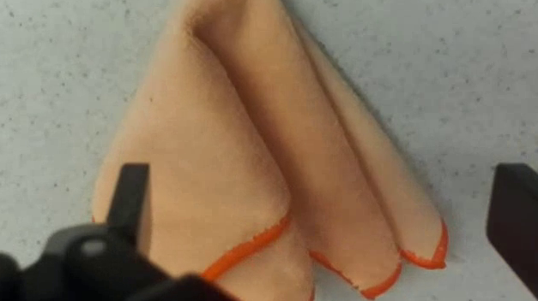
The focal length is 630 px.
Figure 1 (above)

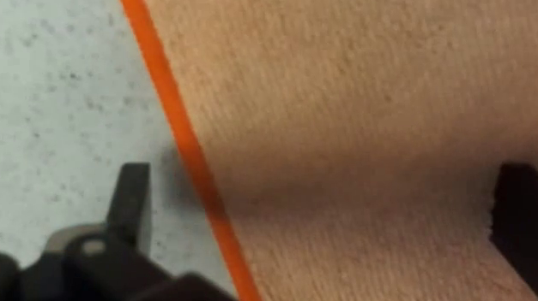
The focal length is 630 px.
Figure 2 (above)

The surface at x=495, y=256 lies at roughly 180 mm from the camera.
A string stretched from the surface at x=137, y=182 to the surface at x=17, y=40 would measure 53 mm.
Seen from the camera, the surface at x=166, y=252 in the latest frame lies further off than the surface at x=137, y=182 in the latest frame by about 41 mm.
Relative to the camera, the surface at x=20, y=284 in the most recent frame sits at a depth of 109 mm.
